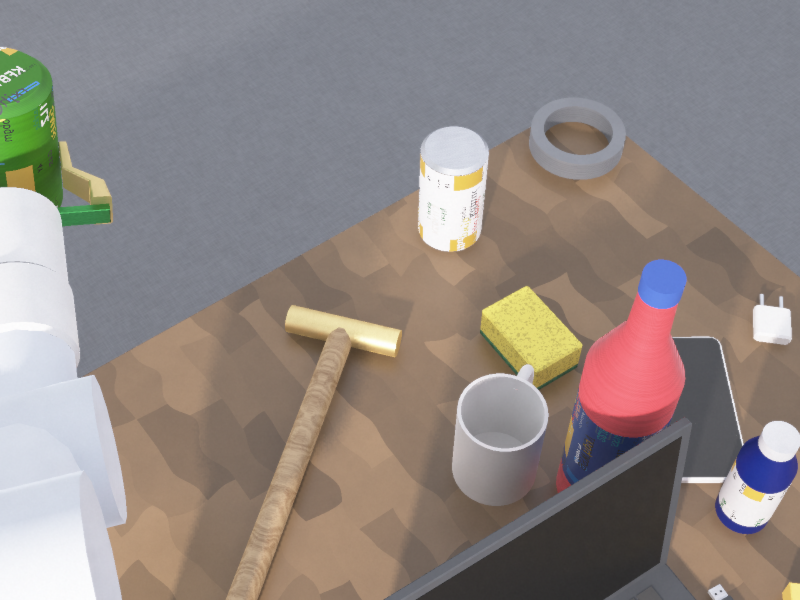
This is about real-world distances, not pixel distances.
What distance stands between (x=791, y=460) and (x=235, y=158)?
1473 mm

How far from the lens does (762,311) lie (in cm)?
111.3

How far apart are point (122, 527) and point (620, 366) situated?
45.6 centimetres

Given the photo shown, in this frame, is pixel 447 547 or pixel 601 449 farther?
pixel 447 547

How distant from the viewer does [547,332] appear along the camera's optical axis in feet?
3.50

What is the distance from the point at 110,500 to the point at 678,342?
0.67 metres

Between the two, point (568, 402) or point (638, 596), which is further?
point (568, 402)

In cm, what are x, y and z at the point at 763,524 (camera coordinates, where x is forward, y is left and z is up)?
(97.6, -31.3, -19.3)

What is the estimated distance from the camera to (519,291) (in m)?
1.09

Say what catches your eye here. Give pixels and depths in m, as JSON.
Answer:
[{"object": "bottle", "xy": [759, 478], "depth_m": 0.915}]

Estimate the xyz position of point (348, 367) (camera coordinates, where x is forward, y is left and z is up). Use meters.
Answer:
(1.086, 0.049, -0.065)

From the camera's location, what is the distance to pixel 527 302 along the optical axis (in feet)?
3.57

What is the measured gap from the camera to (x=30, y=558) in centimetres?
40.2

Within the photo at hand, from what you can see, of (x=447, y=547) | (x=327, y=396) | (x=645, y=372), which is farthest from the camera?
(x=327, y=396)

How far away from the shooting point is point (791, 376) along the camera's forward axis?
1084 millimetres

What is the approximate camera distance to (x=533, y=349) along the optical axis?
1054 mm

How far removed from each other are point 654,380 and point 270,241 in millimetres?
1306

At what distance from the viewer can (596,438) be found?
2.914 feet
